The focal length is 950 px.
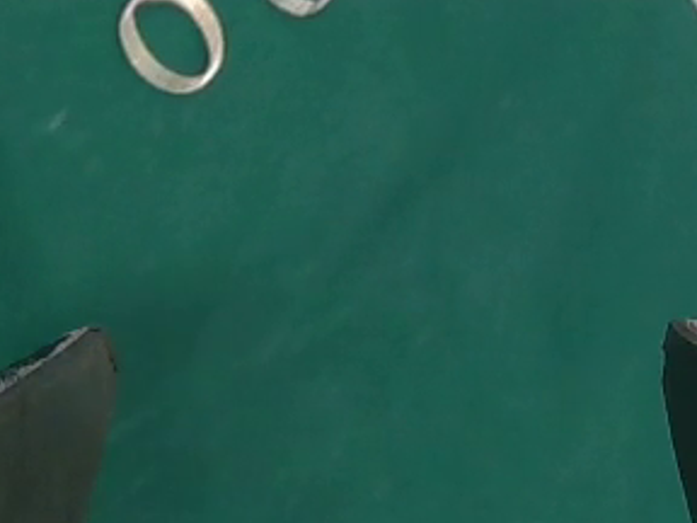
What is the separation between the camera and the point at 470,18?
295 millimetres

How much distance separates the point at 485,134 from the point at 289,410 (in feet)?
0.35

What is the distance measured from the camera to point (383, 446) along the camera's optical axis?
0.26 meters

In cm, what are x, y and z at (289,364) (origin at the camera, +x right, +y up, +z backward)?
(-1.5, -2.6, -24.9)

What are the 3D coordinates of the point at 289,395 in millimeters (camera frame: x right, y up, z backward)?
(-15, -34, -248)

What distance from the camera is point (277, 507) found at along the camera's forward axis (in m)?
0.24

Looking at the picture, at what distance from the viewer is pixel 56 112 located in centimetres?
23.1

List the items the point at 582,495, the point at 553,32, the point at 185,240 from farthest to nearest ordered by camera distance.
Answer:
1. the point at 553,32
2. the point at 582,495
3. the point at 185,240

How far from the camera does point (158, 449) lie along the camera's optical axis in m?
0.23

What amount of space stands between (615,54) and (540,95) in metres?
0.04

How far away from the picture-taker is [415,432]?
263mm

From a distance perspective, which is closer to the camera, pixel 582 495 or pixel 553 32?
pixel 582 495

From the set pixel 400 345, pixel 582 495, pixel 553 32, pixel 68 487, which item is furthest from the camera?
pixel 553 32

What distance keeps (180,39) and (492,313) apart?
0.388 ft

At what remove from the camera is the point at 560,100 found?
1.009 ft

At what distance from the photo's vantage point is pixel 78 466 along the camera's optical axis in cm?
13.8

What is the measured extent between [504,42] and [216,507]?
166mm

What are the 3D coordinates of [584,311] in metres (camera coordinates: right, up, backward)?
(0.075, -0.016, -0.298)

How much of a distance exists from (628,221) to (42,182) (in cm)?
18.7

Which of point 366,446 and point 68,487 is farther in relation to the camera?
point 366,446

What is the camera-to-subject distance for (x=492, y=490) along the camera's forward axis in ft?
0.89

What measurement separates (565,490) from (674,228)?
0.10 m
